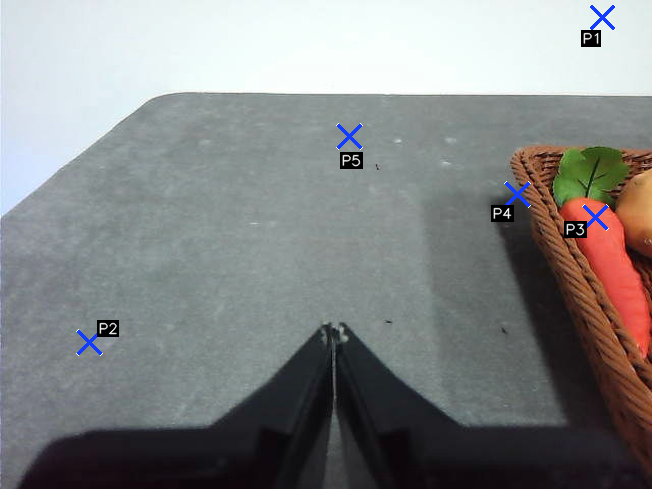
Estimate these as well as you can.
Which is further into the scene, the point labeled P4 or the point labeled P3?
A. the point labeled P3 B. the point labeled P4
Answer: B
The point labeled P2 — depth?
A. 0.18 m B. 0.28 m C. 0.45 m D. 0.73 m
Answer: B
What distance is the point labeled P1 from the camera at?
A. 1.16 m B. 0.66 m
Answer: B
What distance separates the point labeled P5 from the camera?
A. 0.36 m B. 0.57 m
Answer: B
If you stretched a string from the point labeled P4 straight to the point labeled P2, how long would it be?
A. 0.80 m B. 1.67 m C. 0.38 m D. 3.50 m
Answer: C
